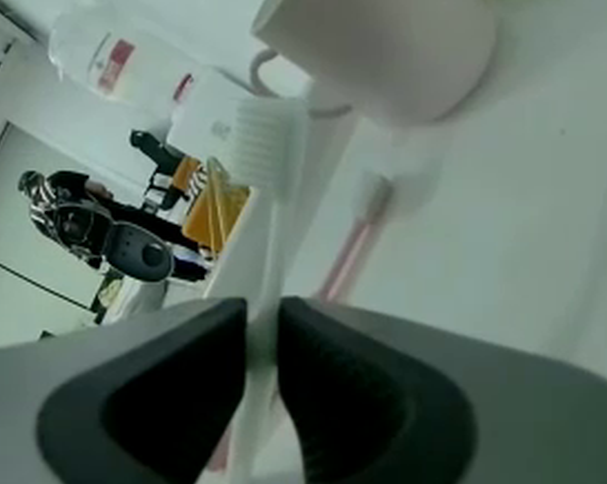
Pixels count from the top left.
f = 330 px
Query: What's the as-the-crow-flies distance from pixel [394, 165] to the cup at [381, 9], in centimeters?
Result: 8.0
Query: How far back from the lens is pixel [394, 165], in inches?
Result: 6.5
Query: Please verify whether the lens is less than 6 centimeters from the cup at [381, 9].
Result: no
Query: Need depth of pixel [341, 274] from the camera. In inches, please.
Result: 6.8
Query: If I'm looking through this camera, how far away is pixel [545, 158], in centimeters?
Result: 10.3
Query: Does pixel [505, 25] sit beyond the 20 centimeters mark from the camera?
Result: no
